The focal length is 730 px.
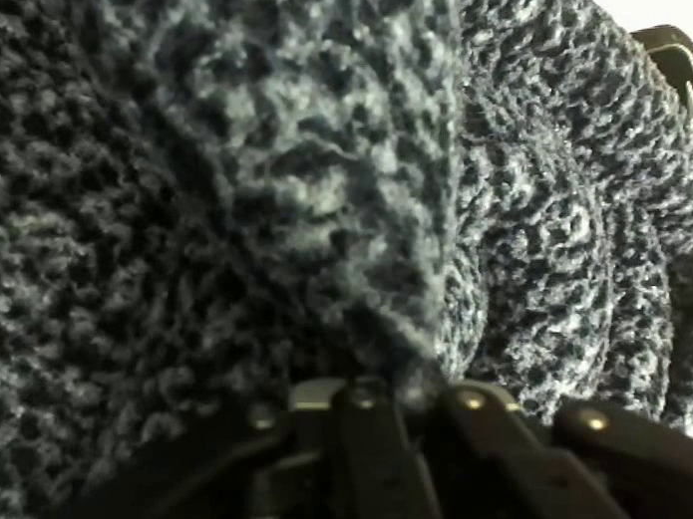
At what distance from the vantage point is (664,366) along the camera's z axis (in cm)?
38.4

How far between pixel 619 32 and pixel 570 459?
31.6 cm

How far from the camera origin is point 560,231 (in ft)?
1.034

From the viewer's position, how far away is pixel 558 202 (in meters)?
0.316

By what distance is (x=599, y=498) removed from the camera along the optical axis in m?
0.100

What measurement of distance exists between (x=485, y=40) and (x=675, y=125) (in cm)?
12.0

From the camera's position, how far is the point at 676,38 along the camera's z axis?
467 millimetres

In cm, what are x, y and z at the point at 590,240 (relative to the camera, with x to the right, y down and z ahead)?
(10.0, -0.8, 32.3)

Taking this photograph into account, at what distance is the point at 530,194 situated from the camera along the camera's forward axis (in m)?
0.311

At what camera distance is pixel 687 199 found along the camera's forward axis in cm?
41.7

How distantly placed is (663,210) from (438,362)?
1.040 feet

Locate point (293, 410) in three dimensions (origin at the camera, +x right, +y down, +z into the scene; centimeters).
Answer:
(-0.9, 2.7, 12.9)

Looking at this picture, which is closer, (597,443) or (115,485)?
(115,485)

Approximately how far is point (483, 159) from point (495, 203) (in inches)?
0.73

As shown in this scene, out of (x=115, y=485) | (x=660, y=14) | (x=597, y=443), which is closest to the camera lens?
(x=115, y=485)

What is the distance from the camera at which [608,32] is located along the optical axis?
36.9cm

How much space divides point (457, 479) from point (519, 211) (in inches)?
7.84

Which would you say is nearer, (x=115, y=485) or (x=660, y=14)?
(x=115, y=485)

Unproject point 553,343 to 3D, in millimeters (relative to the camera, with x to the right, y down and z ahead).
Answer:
(83, 34, 312)

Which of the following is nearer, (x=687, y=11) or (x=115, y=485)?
(x=115, y=485)

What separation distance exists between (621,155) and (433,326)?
0.924 feet

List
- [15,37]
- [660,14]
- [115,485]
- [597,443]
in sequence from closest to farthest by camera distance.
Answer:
[115,485] → [597,443] → [15,37] → [660,14]

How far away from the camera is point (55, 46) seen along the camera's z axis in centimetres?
21.4
